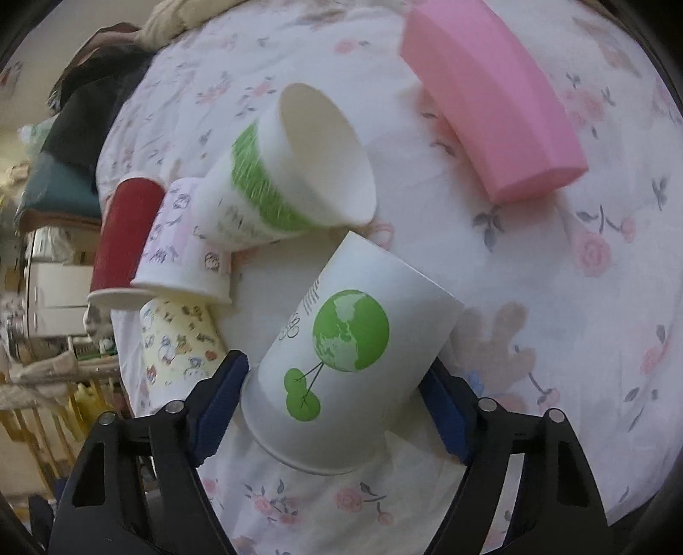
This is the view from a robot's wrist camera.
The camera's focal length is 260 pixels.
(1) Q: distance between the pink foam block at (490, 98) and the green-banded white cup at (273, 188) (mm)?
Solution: 90
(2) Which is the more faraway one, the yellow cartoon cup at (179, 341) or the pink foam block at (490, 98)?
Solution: yellow cartoon cup
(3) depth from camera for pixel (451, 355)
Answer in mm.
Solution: 109
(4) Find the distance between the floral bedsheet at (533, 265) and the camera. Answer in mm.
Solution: 93
